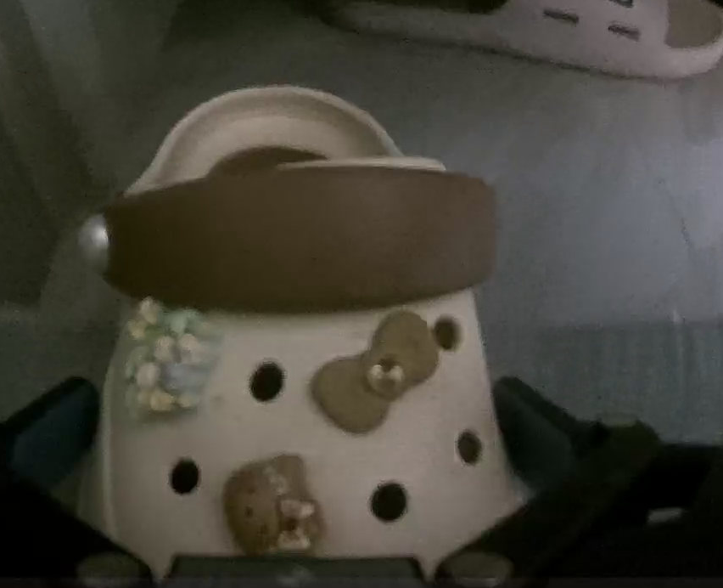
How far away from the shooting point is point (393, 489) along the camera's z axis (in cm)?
10.8

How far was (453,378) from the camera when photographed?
0.118 meters

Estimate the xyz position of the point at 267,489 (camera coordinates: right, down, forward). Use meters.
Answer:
(-0.015, 0.033, 0.101)

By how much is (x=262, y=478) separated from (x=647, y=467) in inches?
2.44

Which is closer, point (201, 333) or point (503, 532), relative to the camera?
point (503, 532)

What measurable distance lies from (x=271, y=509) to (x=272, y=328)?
31mm

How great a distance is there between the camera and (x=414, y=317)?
11.1 cm

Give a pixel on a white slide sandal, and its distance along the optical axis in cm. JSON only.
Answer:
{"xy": [543, 6], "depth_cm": 29.4}

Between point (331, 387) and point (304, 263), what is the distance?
0.021 metres

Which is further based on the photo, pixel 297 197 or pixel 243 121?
pixel 243 121

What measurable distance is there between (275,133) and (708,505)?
5.44 inches

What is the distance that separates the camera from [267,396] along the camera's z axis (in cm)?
11.0

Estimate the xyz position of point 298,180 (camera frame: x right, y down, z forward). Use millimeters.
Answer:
(-10, -19, 102)

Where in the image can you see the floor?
(686, 201)

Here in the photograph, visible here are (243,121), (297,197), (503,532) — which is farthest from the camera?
(243,121)

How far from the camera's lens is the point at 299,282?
0.104 meters

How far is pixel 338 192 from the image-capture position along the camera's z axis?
0.103 m

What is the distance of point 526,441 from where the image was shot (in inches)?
4.74

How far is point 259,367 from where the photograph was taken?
109 millimetres
